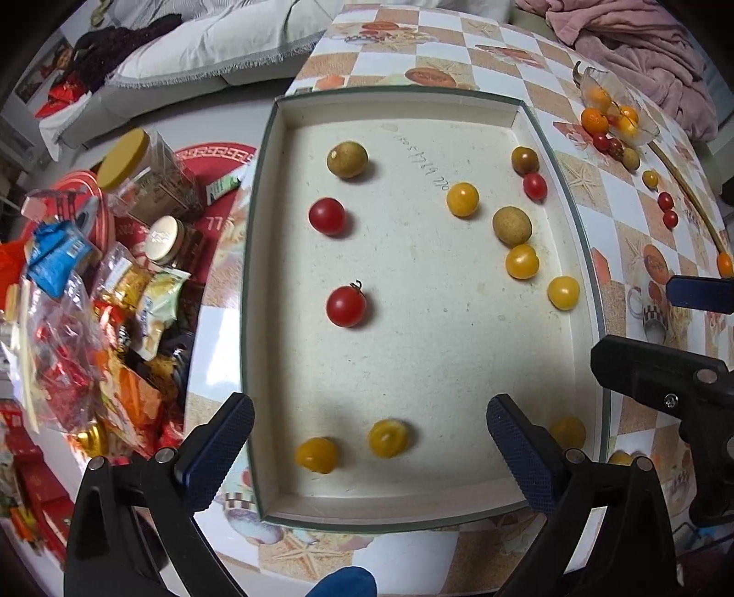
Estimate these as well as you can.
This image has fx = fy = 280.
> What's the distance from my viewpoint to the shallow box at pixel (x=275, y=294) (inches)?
Its depth is about 6.7 in.
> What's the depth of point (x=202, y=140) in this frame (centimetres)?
Its depth is about 88.7 cm.
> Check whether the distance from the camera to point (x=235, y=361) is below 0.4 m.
Yes.
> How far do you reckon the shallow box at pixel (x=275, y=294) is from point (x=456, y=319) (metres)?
The distance is about 0.111 m.
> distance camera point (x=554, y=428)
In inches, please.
Close to 5.6 in.
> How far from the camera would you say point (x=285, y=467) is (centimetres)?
15.0 cm or so.
